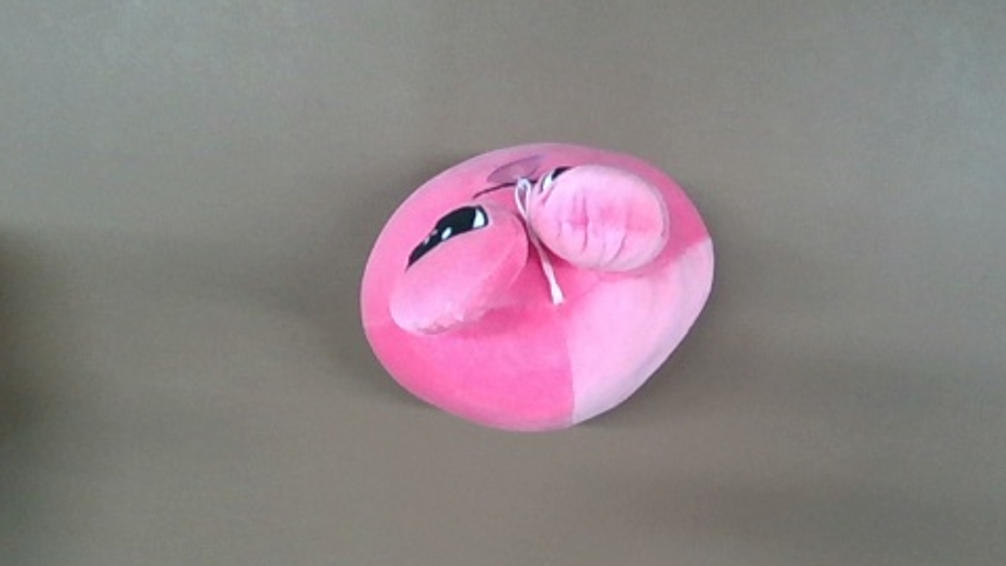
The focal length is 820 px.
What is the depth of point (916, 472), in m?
0.54
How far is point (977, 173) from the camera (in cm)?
48.4
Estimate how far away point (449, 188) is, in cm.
38.1
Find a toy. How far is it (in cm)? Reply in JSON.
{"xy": [535, 280], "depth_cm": 33.9}
